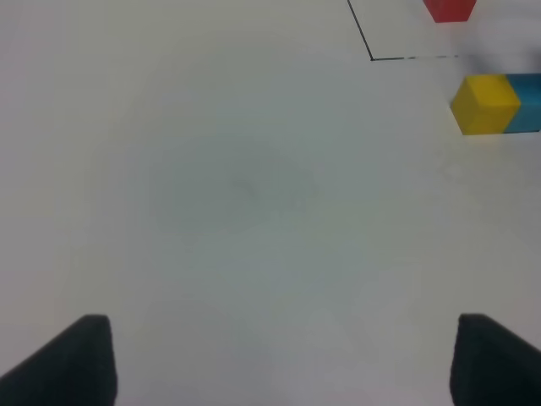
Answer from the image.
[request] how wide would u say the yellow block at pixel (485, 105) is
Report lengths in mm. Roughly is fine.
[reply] 60 millimetres.
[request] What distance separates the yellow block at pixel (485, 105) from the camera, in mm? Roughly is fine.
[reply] 434 millimetres.
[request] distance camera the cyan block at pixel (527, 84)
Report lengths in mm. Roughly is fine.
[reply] 443 millimetres.
